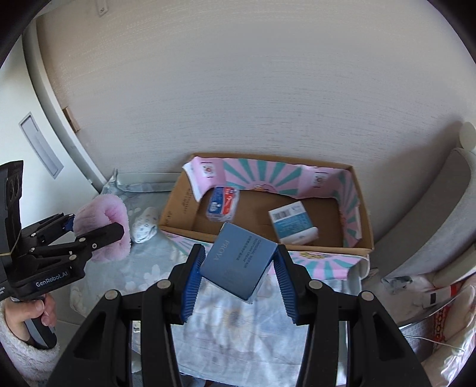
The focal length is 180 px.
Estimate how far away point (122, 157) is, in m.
0.35
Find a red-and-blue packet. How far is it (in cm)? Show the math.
Location: (222, 202)
Edges: (209, 201), (237, 207)
Size in the image = √((237 - 209)² + (207 - 201)²) = 29 px
True size ≈ 5.4 cm
Distance from the camera = focal length · true size / size in the image = 180 · 5.4 / 29 = 33.5 cm
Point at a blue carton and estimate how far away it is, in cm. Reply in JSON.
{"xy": [238, 263], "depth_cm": 10.0}
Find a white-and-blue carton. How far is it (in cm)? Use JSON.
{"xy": [293, 223], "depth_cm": 30.2}
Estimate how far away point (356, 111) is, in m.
0.24
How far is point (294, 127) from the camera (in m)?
0.28
